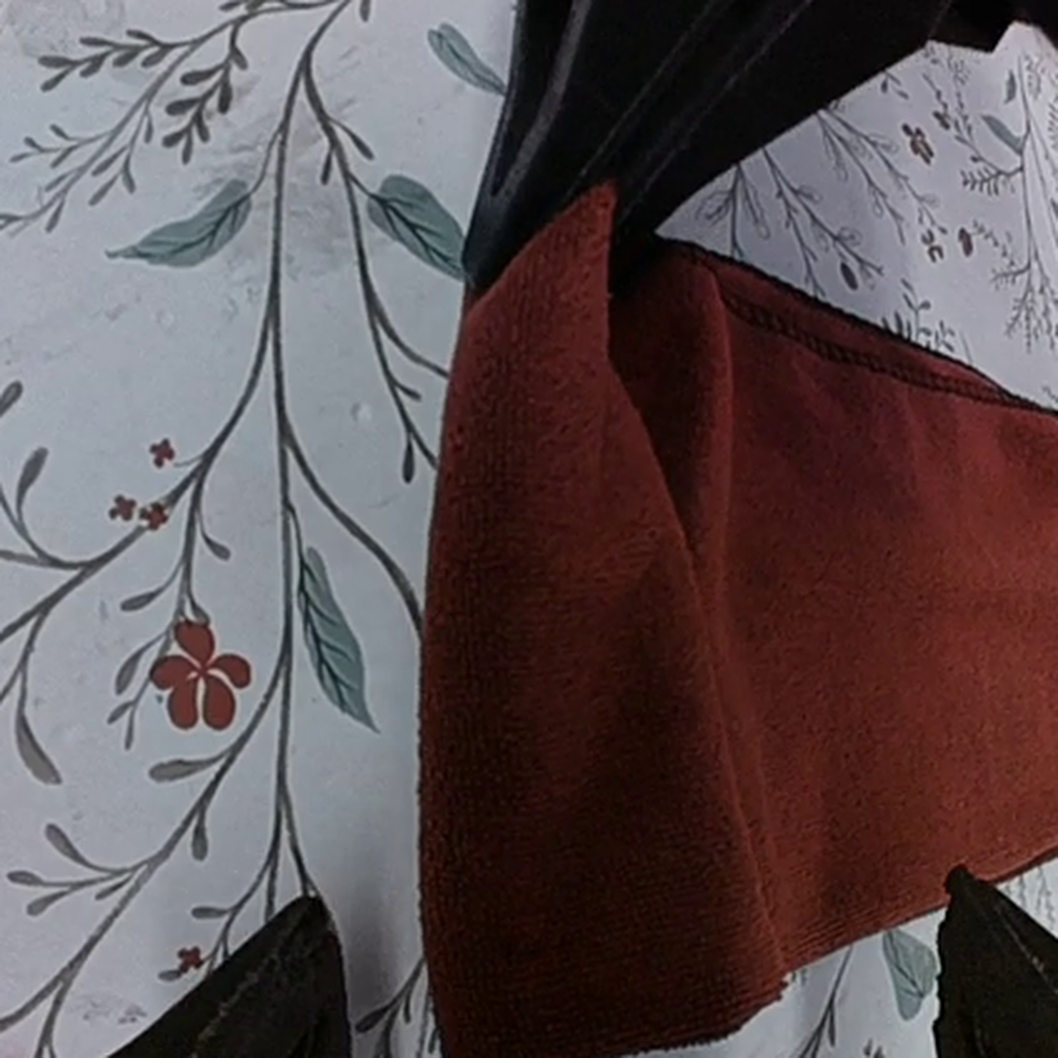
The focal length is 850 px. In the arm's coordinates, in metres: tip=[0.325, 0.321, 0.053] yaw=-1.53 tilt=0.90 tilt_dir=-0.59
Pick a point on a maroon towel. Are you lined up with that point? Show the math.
Maroon towel: pixel (791, 604)
Spot straight below the gripper: (577, 918)
Error right in the picture ≈ 0.070 m
Error up in the picture ≈ 0.050 m
Picture right, in the arm's axes = (cos(yaw), sin(yaw)) = (cos(-1.53), sin(-1.53)) = (0.041, -0.999)
Picture up, in the arm's axes = (-sin(yaw), cos(yaw)) = (0.999, 0.041)
Move = error right × picture right + error up × picture up = 0.070 × (0.041, -0.999) + 0.050 × (0.999, 0.041) = (0.053, -0.068) m
New position = tip + move = (0.325, 0.321) + (0.053, -0.068) = (0.378, 0.253) m
Length of the move = √(0.053² + (-0.068)²) = 0.086 m
Lined up (within 0.02 m)? 0.086 ≥ 0.02, so no
